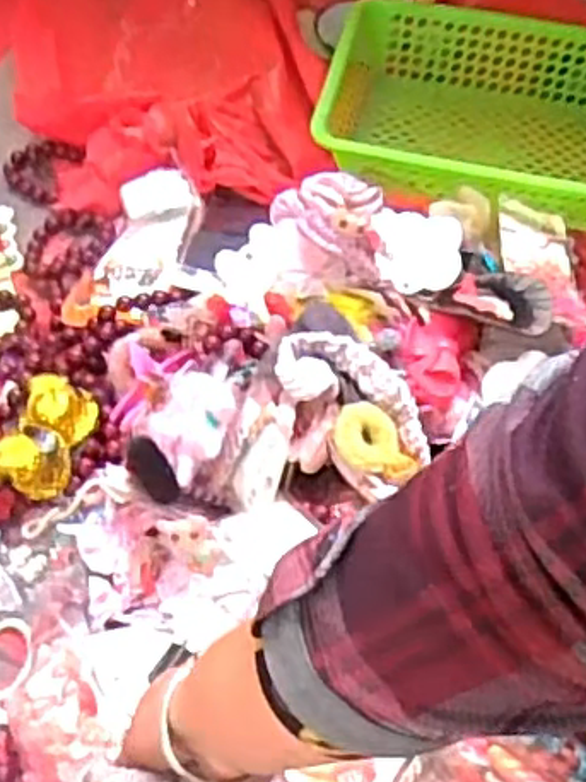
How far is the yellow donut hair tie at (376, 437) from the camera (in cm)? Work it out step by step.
Endpoints: (341, 409), (404, 483)
Real size ≈ 6.8 cm
Size in the image = √((404 − 341)² + (483 − 409)²) = 97 px
Focal length ≈ 950 px
Distance = focal length × real size / size in the image = 950 × 6.8 / 97 = 66.6 cm
